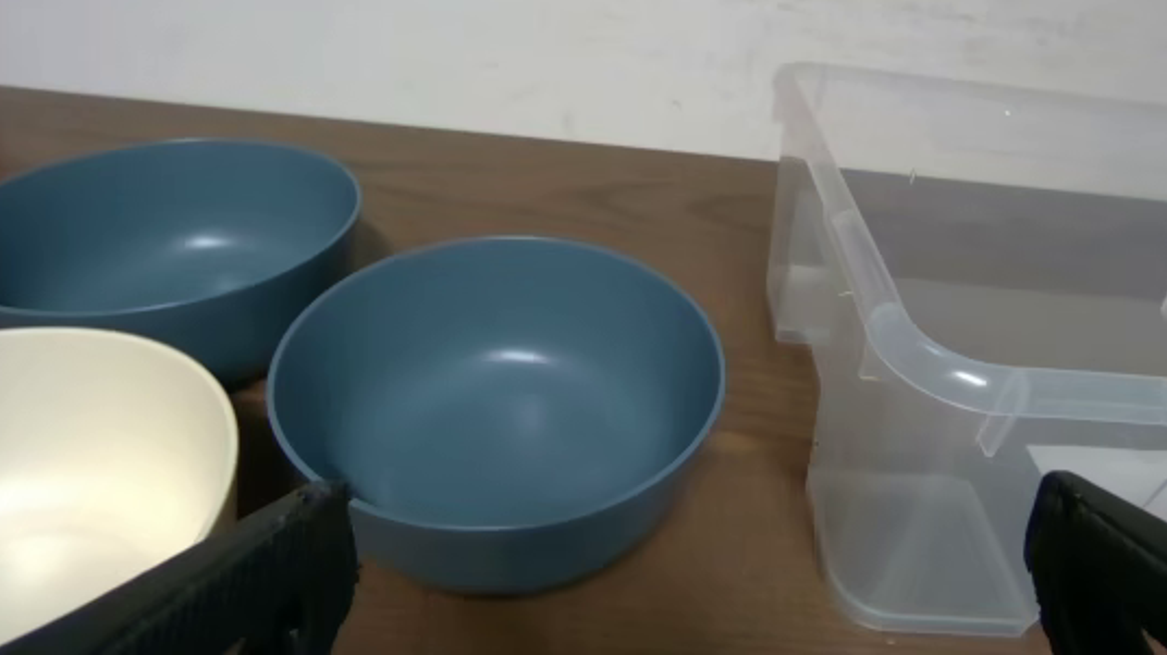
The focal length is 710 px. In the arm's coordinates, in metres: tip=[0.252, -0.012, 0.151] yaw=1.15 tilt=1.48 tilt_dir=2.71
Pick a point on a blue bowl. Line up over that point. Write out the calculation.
Blue bowl: pixel (495, 384)
Going straight down, the gripper lands: below the image
Gap right in the image ≈ -0.069 m
Gap up in the image ≈ 0.198 m
Image right, in the arm's axes = (cos(yaw), sin(yaw)) = (cos(1.15), sin(1.15)) = (0.408, 0.913)
Image up, in the arm's axes = (-sin(yaw), cos(yaw)) = (-0.913, 0.408)
Move = gap right × image right + gap up × image up = -0.069 × (0.408, 0.913) + 0.198 × (-0.913, 0.408) = (-0.209, 0.018) m
Target = tip + move = (0.252, -0.012) + (-0.209, 0.018) = (0.043, 0.006) m
Distance to move = √((-0.209)² + 0.018²) = 0.210 m
Lined up already (within 0.02 m)? 0.210 ≥ 0.02, so no
